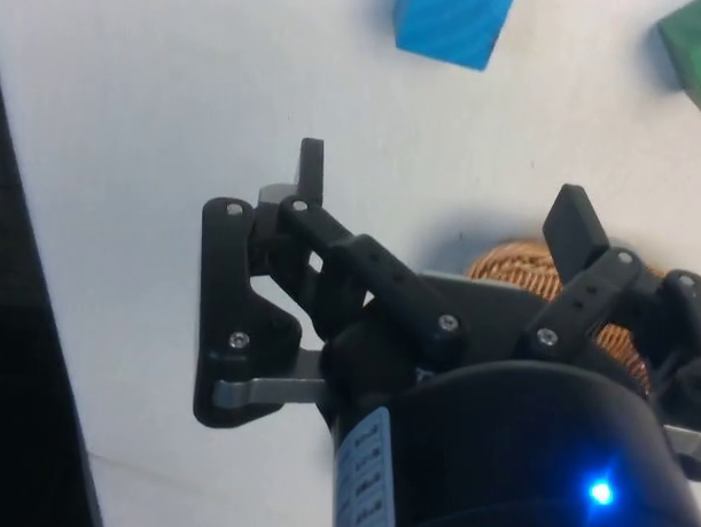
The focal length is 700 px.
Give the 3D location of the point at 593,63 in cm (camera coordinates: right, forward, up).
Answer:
(14.2, 41.2, 11.6)

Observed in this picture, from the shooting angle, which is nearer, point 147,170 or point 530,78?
point 530,78

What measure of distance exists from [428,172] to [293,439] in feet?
0.94

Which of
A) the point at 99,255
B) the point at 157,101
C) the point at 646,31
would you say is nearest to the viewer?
the point at 646,31

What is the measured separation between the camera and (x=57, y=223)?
48.3 centimetres

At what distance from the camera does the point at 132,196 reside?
470 mm

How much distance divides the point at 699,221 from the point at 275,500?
444mm

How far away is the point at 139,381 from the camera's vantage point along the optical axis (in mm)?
575

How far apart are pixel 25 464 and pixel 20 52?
1.04 metres

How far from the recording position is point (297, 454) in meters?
0.63

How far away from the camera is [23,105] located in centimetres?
43.3

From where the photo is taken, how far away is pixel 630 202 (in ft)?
1.53

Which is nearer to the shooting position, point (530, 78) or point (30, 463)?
point (530, 78)

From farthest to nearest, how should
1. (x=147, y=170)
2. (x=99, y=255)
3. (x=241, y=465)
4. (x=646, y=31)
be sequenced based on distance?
(x=241, y=465) > (x=99, y=255) > (x=147, y=170) > (x=646, y=31)

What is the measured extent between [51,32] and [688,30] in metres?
0.35

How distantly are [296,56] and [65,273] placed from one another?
0.779ft

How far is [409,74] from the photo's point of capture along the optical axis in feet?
1.37

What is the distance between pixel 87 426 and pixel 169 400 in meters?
0.08

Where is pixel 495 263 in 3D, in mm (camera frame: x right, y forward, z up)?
(88, 425, 0)

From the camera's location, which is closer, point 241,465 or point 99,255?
point 99,255

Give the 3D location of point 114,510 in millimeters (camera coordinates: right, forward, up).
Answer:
(-231, 684, -241)

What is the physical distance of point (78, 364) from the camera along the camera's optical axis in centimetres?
56.4

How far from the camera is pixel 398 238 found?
486mm
